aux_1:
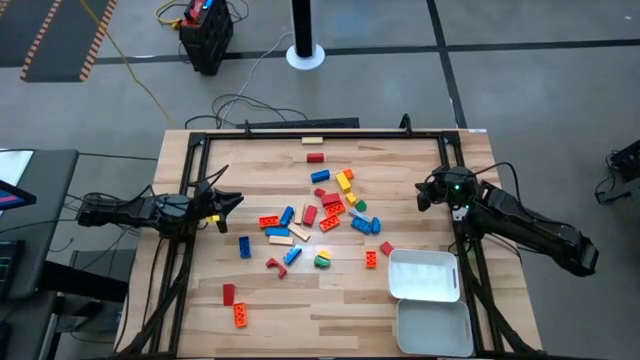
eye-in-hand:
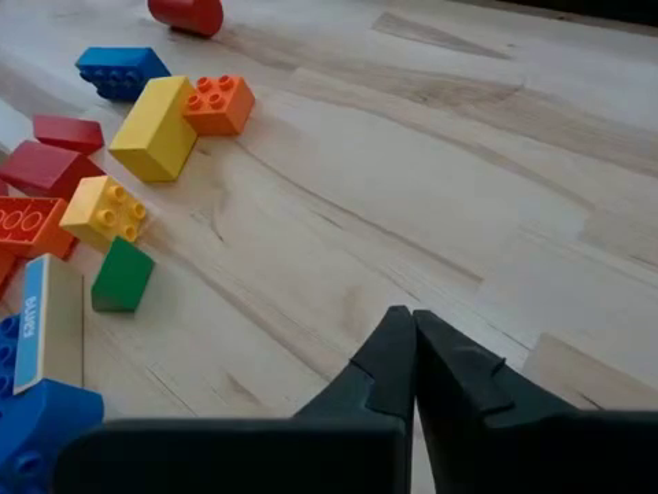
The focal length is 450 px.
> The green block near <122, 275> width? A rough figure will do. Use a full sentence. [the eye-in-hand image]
From the image, the width of the green block near <122, 275> is estimated at 0.02 m.
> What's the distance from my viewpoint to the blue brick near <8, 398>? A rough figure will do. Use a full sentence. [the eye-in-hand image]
The blue brick near <8, 398> is at a depth of 0.20 m.
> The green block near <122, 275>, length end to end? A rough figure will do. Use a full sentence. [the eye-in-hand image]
Based on the photo, the length of the green block near <122, 275> is estimated at 0.04 m.
